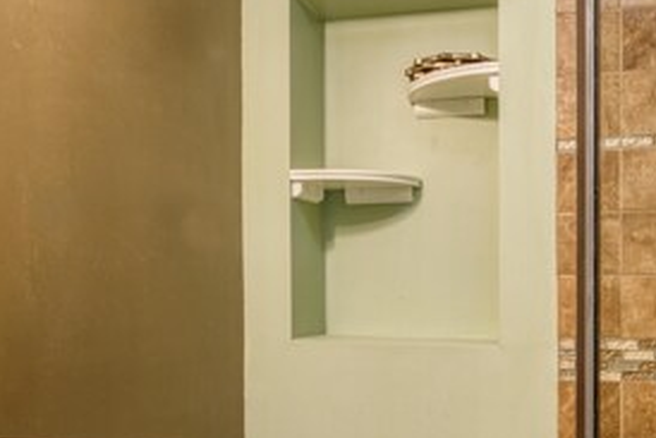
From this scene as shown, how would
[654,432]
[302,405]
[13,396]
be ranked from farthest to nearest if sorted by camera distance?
[302,405] > [654,432] > [13,396]

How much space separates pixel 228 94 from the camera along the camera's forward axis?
2.19 meters

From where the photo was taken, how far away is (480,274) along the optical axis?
7.42 feet

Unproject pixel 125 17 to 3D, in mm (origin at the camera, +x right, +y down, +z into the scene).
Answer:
(-432, -427, 1759)

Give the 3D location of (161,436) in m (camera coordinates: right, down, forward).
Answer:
(-0.38, 0.51, 1.79)

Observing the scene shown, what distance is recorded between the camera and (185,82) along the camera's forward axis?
1.98 meters

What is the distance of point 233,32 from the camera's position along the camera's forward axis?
2232mm

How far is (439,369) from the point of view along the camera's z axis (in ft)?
6.72

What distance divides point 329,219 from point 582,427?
1.08 meters

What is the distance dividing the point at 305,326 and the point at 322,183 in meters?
0.42

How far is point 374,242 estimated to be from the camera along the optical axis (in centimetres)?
239

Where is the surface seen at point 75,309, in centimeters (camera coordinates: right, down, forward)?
(-49, 18, 154)

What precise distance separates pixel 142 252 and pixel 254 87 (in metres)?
0.69

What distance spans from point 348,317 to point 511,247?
0.62 meters

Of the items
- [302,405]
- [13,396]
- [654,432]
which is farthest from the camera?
[302,405]

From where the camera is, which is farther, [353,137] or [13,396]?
[353,137]

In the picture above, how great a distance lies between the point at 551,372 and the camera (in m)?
1.95

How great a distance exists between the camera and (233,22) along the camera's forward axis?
2.24 meters

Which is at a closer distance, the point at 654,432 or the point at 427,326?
the point at 654,432

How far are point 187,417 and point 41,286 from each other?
602mm

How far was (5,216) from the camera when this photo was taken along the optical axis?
4.59 ft

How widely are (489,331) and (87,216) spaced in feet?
3.93
